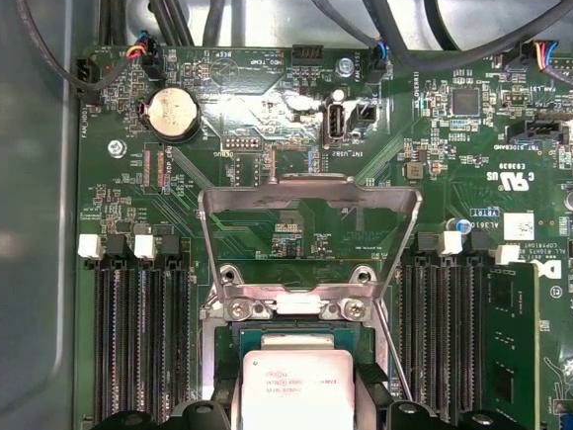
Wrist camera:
- Could you estimate how much farther the spot at (100, 181) is from the camera than the spot at (7, 124)?
- 1.6 inches
- is the spot at (424, 347) more distant from the lens than the spot at (3, 183)
Write 1 for yes and 0 for no.
- 1
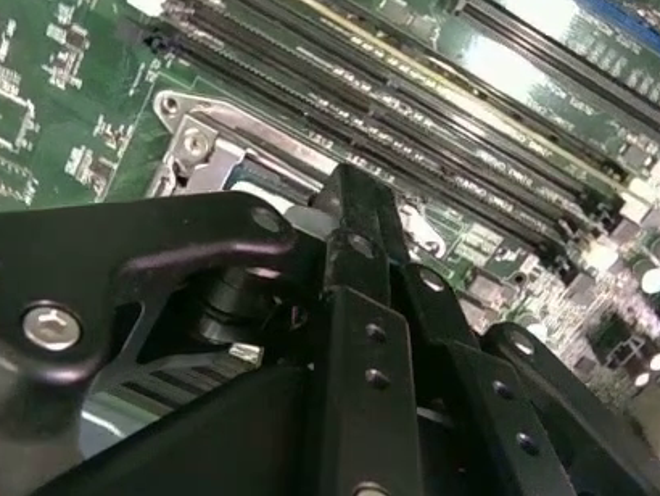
- Could you estimate how much farther the spot at (557, 327) is from the camera than the spot at (379, 132)?
- 1.2 inches
- is the spot at (213, 485) more distant from the lens than the spot at (620, 195)
Write 1 for yes and 0 for no.
- 0
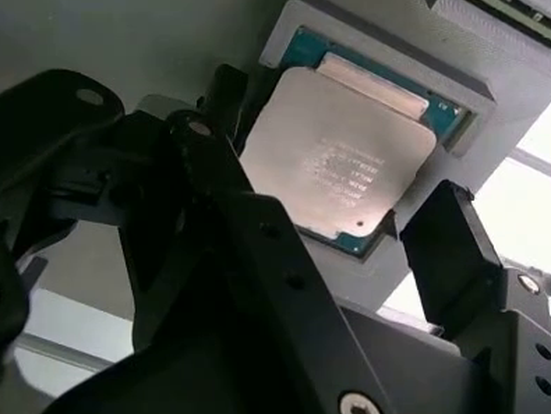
- is the spot at (527, 25) more distant from the lens than the spot at (232, 254)
Write 1 for yes and 0 for no.
- 1
